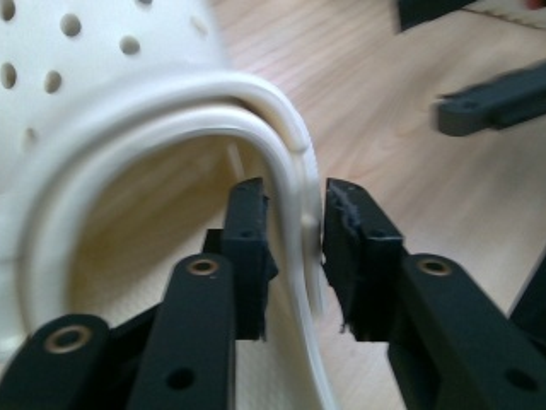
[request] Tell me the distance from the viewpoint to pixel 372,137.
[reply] roughly 0.228 metres
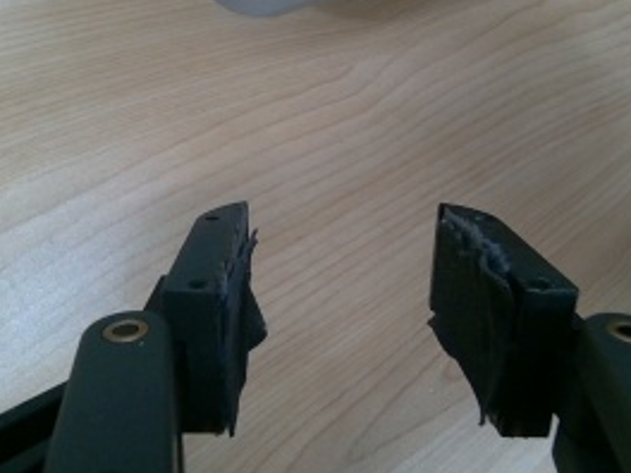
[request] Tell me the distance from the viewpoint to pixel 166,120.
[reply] roughly 0.189 metres
